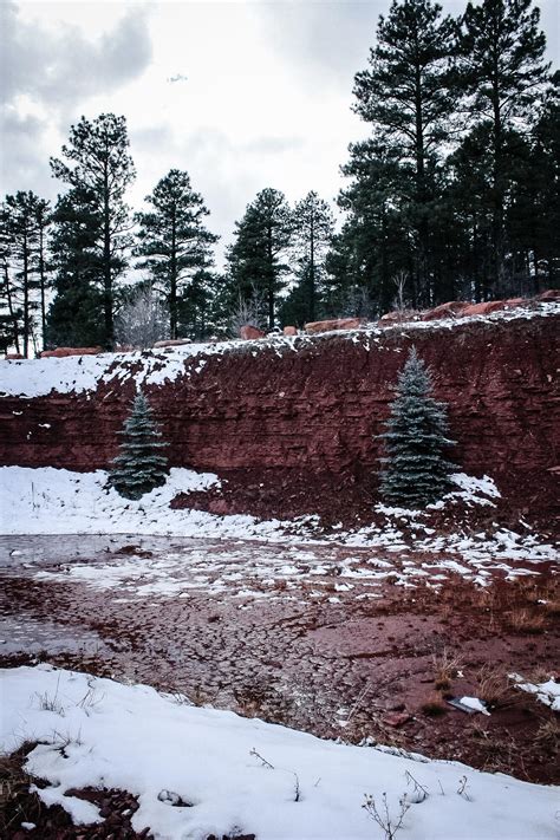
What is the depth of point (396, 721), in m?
4.316
